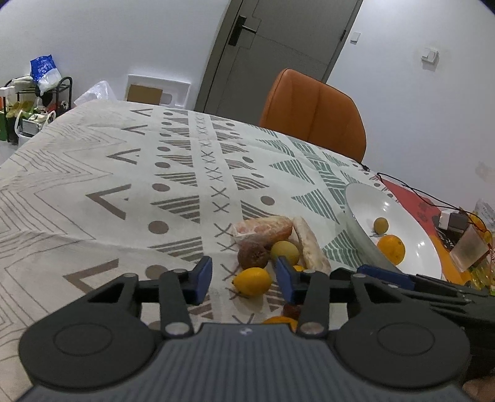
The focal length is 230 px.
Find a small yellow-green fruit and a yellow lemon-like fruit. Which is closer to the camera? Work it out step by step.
Small yellow-green fruit: at (286, 249), depth ~ 19.8 cm
Yellow lemon-like fruit: at (253, 281), depth ~ 16.4 cm
Compare the depths: 16.4 < 19.8
Closer to the camera: yellow lemon-like fruit
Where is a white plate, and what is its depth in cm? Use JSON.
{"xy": [367, 203], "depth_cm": 33.8}
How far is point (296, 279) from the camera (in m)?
0.10
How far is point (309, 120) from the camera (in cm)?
75.2
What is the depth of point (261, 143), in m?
0.40
